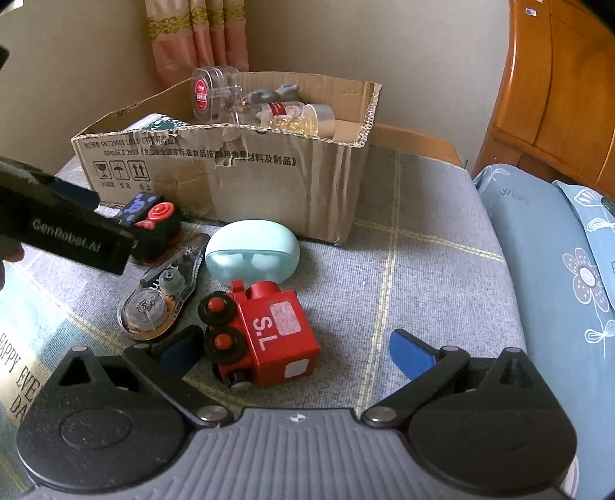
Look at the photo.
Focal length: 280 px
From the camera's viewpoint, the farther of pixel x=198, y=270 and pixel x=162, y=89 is pixel x=162, y=89.
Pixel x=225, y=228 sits 18.4 cm from the camera.
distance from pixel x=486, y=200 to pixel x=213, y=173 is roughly 62.0 cm
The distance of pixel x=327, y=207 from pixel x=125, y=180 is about 16.8 cm.
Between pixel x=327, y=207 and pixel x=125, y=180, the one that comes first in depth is pixel x=327, y=207.
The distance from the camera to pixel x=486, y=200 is 54.6 cm.
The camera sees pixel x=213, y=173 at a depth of 17.7 cm.
